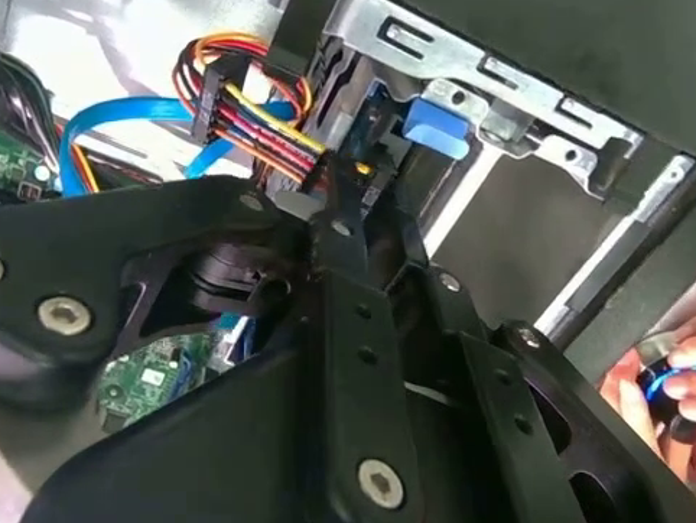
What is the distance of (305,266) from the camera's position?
0.112 m

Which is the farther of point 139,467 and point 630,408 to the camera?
point 630,408

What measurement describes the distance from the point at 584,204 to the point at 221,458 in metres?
0.156

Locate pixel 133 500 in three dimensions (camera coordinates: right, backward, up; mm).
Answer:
(-21, -57, -24)

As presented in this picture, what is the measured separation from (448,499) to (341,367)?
0.071ft

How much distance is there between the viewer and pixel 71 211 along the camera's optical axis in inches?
3.24

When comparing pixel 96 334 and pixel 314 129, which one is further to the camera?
pixel 314 129

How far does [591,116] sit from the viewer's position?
13.6cm

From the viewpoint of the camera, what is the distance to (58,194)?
0.948 ft

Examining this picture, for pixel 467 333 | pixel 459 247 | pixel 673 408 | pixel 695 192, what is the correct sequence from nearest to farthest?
pixel 467 333 → pixel 695 192 → pixel 459 247 → pixel 673 408

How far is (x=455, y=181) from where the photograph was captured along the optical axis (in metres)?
0.160

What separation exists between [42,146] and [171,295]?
0.160 metres

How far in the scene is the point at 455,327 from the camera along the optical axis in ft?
0.360

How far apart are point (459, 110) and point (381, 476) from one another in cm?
10.2

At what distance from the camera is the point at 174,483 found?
0.061m

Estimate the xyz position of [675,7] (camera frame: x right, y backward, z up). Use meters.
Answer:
(0.069, -0.120, 0.053)

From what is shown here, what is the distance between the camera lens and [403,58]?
0.411 ft

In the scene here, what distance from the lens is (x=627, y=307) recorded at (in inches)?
6.42

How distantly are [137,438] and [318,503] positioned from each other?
21 mm

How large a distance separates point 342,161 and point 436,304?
0.052 meters

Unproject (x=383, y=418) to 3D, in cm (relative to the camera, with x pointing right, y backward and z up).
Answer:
(0.4, -7.3, -2.0)

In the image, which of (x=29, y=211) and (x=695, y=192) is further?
(x=695, y=192)

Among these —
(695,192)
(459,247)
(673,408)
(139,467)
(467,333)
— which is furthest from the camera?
(673,408)
